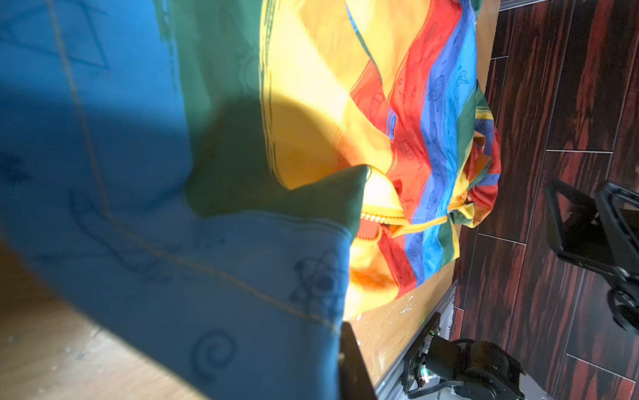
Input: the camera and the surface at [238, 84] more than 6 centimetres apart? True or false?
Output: true
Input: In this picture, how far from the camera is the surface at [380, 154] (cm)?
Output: 18.7 centimetres from the camera.
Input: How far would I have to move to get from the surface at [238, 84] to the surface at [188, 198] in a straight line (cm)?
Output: Close to 4.7 centimetres.
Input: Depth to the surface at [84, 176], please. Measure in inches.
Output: Depth: 2.8 inches.
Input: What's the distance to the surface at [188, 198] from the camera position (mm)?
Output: Its depth is about 92 millimetres.
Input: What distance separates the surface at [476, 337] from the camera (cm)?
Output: I'd estimate 68.9 centimetres.
